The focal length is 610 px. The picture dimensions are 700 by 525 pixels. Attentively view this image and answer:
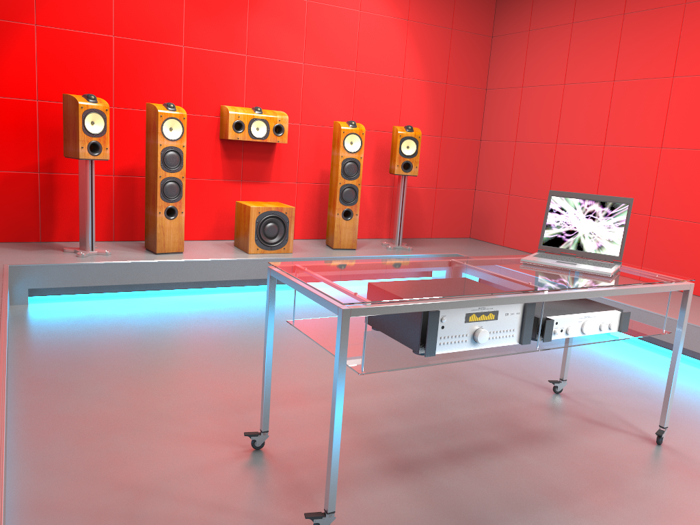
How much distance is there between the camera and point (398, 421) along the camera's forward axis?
2504 mm

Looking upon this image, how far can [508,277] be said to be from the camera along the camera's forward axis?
6.96 ft

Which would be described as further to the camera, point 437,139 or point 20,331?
point 437,139

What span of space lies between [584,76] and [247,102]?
2780 mm

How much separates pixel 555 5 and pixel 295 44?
2.28 meters

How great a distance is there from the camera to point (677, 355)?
2396mm

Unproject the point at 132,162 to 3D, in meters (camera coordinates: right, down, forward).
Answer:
(-1.65, -0.76, 4.60)

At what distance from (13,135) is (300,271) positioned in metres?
3.24

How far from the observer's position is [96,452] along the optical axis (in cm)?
209

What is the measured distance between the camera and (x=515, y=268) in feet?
7.56

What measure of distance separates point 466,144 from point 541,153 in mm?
861

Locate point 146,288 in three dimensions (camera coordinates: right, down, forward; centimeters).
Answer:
(-143, 18, 425)

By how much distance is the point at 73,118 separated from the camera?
3.89 metres

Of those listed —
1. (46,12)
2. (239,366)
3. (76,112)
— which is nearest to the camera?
(239,366)

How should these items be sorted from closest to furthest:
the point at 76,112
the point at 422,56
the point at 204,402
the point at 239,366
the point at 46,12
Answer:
1. the point at 204,402
2. the point at 239,366
3. the point at 76,112
4. the point at 46,12
5. the point at 422,56

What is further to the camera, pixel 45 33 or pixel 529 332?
pixel 45 33

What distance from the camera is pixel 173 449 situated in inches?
84.6

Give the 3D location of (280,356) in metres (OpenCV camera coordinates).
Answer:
(-0.36, 0.49, 3.15)

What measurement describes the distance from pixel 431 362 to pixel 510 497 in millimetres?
585

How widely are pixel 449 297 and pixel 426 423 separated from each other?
922 mm

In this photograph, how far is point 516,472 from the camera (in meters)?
2.17

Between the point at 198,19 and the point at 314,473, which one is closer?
the point at 314,473

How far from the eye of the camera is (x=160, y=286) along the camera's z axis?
4297mm
